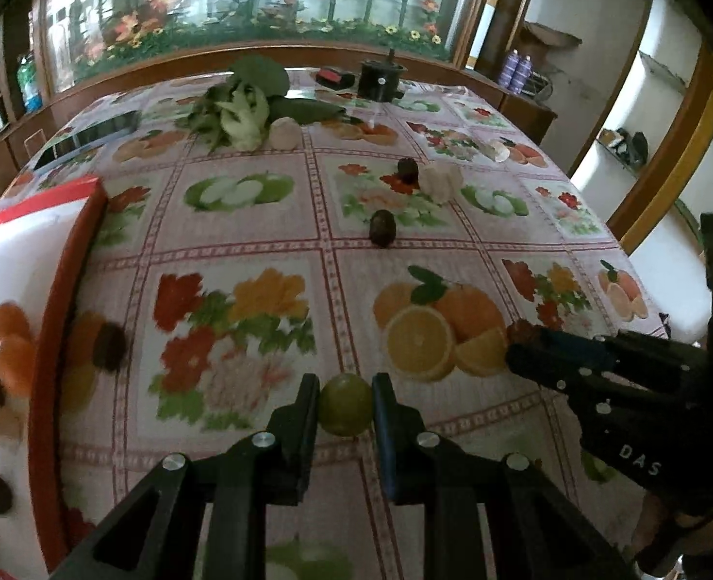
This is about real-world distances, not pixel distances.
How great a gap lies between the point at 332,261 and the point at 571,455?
0.200 meters

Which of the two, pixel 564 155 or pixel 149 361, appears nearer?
pixel 149 361

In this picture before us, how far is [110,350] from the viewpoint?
10.9 centimetres

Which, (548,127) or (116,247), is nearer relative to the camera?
(116,247)

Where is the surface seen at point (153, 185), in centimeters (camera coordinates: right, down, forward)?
(-17.0, -9.1, 19.8)

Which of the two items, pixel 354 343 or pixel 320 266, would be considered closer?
pixel 354 343

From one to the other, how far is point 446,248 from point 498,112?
1.487 ft

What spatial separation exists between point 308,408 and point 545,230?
0.287 m

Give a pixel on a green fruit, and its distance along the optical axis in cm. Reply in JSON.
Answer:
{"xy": [345, 404], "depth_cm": 10.5}

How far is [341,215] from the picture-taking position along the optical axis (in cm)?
20.7

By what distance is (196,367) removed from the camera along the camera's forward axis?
0.127 meters

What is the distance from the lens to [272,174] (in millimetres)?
223

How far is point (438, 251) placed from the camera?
20.5 centimetres

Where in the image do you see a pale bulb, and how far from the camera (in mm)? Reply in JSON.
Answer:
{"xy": [284, 133], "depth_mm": 235}

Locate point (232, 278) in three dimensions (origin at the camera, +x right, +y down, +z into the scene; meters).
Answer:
(-0.071, -0.007, 0.160)

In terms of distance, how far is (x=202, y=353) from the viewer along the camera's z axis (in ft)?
0.432

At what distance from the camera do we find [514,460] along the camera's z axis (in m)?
0.063

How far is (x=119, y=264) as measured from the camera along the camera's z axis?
0.151 metres

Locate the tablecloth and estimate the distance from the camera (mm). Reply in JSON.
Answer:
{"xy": [231, 233], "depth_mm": 180}

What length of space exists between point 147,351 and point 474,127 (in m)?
0.475

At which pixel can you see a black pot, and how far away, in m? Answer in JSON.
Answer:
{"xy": [380, 80], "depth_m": 0.357}
